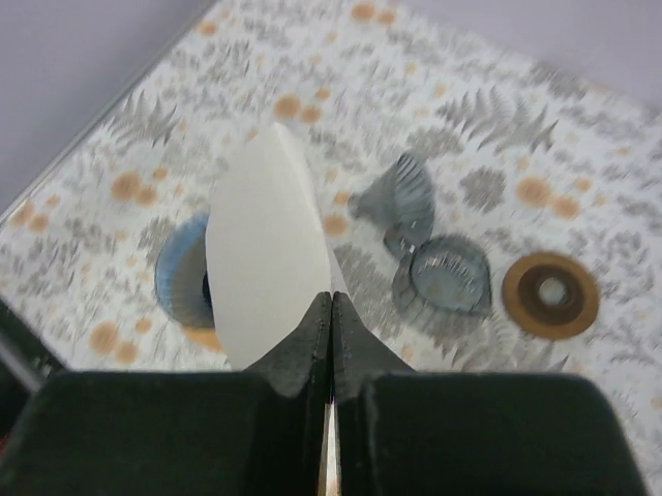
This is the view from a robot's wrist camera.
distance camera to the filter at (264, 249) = 16.0cm
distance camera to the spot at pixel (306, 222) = 15.2cm
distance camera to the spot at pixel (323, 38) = 62.5cm
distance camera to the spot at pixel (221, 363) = 48.7cm
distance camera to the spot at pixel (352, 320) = 11.2cm
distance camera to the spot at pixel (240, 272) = 16.4cm
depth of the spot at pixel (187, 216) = 56.0cm
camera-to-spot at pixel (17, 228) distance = 59.9cm
